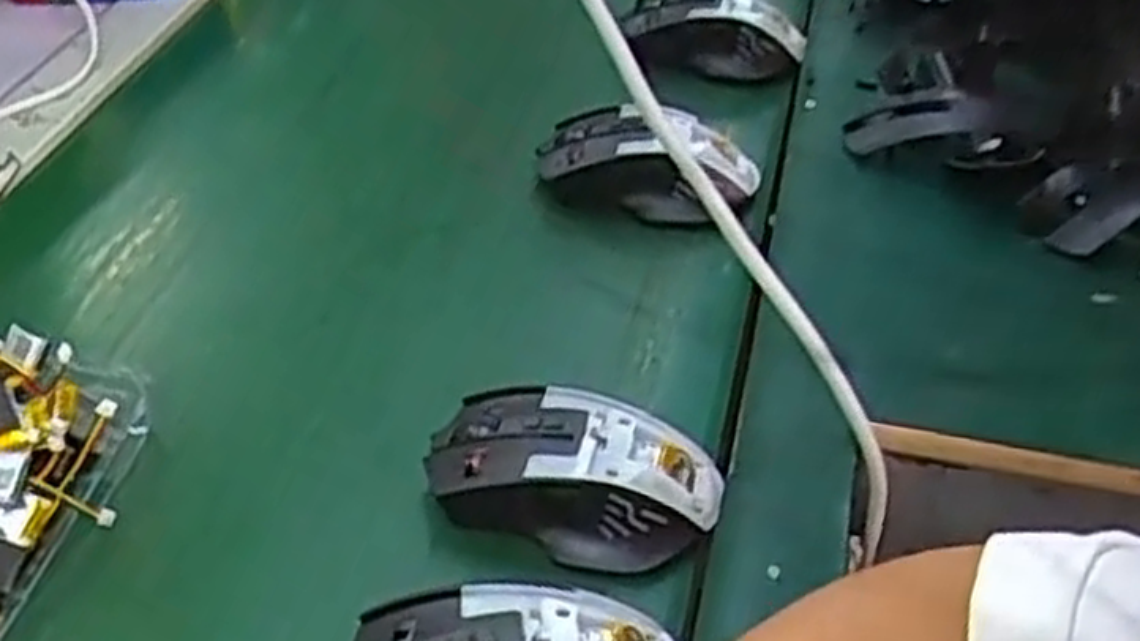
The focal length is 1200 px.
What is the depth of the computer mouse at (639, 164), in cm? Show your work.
Edge pixels: (540, 144), (758, 189)
Physical span ≈ 11.3 cm
Apparent span = √((758 - 540)² + (189 - 144)²) = 223 px
Distance from the camera = focal length × physical span / apparent span = 1200 × 11.3 / 223 = 60.8 cm
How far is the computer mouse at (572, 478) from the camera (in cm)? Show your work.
Edge pixels: (441, 427), (711, 531)
Physical span ≈ 11.3 cm
Apparent span = √((711 - 441)² + (531 - 427)²) = 289 px
Distance from the camera = focal length × physical span / apparent span = 1200 × 11.3 / 289 = 46.9 cm
